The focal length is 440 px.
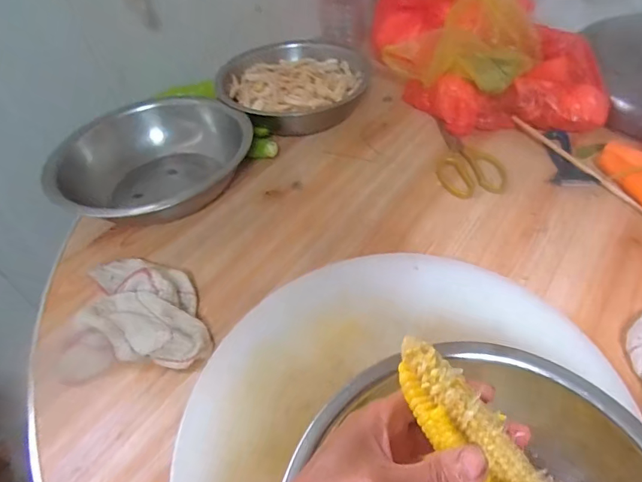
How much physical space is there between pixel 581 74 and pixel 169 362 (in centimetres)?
76.5

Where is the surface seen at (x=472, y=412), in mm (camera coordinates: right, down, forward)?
(86, 97, 245)

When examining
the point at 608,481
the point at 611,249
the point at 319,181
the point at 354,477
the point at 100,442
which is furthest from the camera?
the point at 319,181

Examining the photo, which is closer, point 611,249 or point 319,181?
point 611,249

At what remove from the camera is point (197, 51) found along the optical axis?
0.952 meters

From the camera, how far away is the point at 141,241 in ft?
2.138

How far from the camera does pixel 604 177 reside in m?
0.627

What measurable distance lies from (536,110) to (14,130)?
1056mm

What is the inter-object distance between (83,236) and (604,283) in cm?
70.3

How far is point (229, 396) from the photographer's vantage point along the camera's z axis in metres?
0.450

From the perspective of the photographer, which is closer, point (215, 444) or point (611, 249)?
point (215, 444)

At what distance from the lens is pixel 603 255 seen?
1.797 feet

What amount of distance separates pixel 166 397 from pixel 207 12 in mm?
772

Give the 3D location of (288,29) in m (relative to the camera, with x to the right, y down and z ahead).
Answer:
(-0.072, -0.490, 1.035)

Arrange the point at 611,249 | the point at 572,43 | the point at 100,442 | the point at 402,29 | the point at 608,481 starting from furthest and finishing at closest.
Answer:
the point at 402,29, the point at 572,43, the point at 611,249, the point at 100,442, the point at 608,481

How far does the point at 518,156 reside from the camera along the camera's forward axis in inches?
27.30

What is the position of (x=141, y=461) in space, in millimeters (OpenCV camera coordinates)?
(-174, 215, 447)

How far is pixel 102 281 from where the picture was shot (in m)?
0.608

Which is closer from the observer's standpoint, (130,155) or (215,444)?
(215,444)

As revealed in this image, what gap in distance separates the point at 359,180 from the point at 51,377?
0.473 m

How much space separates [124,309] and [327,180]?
13.45 inches

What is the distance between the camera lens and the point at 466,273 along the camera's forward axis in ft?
1.683

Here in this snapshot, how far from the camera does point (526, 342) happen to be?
0.442m
